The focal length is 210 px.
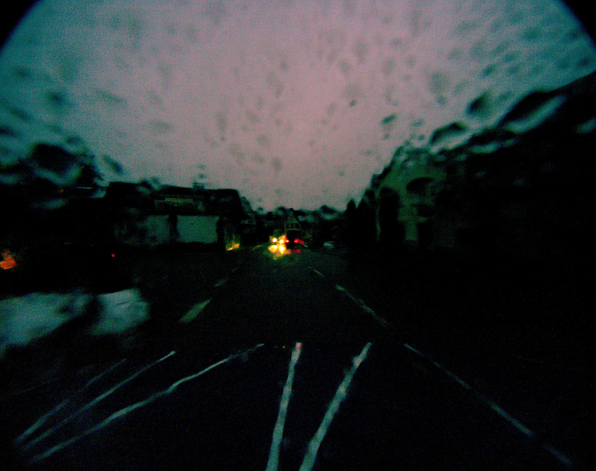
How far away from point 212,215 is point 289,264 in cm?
1413

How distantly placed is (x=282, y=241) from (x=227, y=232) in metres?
20.8

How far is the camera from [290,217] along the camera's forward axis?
56.4 m

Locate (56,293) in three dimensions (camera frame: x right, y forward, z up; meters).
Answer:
(-6.49, 5.59, -1.49)

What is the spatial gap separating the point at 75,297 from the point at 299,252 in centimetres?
1763

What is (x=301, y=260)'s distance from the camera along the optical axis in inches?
561

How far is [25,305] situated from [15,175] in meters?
52.0

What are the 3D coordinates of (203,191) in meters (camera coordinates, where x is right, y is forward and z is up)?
(-16.04, 35.22, 7.83)

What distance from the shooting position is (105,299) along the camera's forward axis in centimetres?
576

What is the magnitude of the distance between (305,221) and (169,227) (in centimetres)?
4769

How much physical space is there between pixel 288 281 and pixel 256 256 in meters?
10.8

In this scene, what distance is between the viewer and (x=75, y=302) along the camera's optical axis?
4763 millimetres

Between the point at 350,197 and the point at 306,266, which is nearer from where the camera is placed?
the point at 306,266

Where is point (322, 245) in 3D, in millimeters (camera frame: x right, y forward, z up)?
(3504, 31890, -1132)

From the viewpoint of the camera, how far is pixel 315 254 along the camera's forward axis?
1892cm

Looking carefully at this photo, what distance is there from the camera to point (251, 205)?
166 ft

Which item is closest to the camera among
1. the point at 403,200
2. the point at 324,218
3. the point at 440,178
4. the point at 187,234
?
the point at 440,178

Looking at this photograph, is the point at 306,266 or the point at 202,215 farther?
the point at 202,215

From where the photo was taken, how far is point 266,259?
52.5 feet

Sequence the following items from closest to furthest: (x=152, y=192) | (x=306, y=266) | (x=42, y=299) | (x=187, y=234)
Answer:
(x=42, y=299), (x=306, y=266), (x=187, y=234), (x=152, y=192)

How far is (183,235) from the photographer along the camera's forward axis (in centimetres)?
2168

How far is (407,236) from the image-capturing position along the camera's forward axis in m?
17.0

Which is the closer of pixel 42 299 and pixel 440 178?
pixel 42 299
